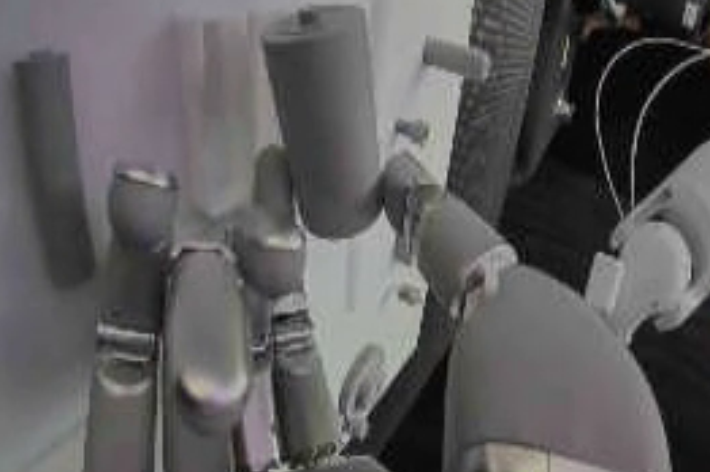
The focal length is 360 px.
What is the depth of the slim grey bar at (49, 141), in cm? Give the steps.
Physical size ~ 5.8 cm
Edge pixels: (38, 52), (69, 289)
Apparent size = sqrt((69 - 38)**2 + (289 - 52)**2) = 239 px
Distance = focal length * physical size / apparent size = 360 * 5.8 / 239 = 8.7 cm
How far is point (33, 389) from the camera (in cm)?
9.2
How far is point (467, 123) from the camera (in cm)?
37.2
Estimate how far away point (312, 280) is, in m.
0.209
